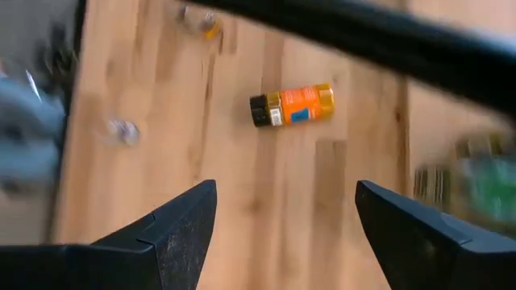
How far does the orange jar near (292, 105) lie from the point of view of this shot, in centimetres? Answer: 34.5 centimetres
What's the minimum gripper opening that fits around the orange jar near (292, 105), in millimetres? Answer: 46 millimetres
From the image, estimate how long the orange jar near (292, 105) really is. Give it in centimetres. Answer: 11.2 centimetres
